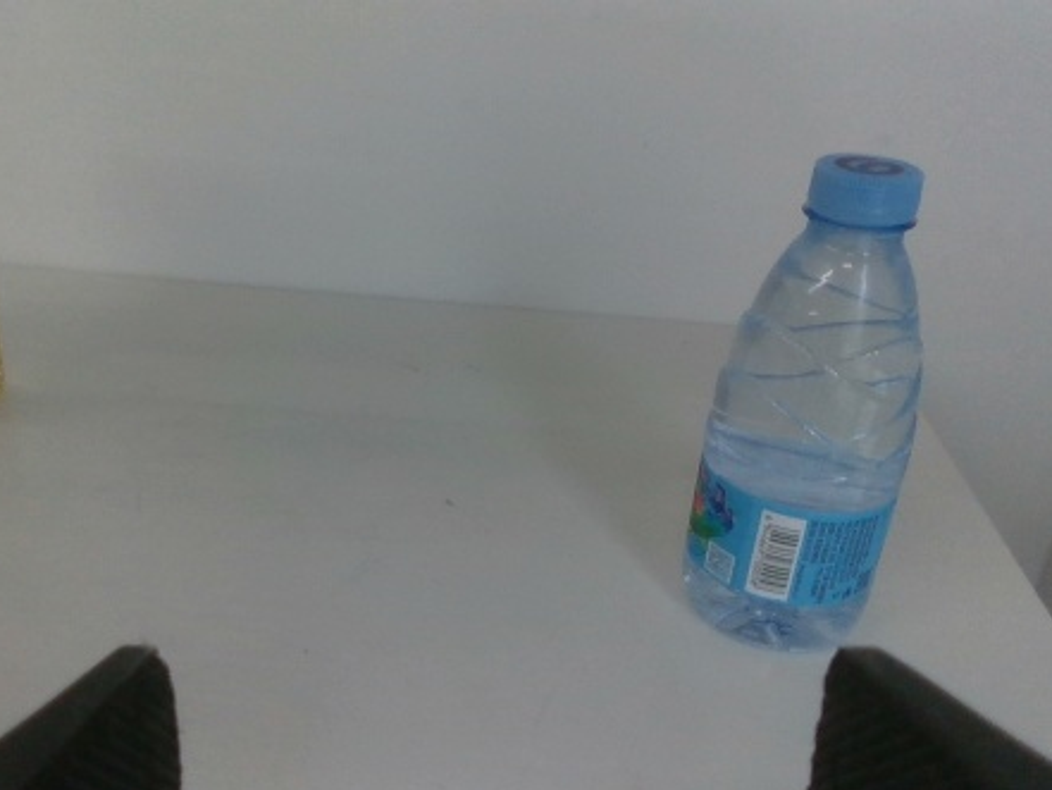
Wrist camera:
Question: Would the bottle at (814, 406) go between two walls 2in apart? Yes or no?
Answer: no

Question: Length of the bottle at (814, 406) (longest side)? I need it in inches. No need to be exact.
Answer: 7in

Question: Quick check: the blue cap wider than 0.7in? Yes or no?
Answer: yes

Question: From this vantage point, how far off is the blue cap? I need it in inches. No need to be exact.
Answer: 12in

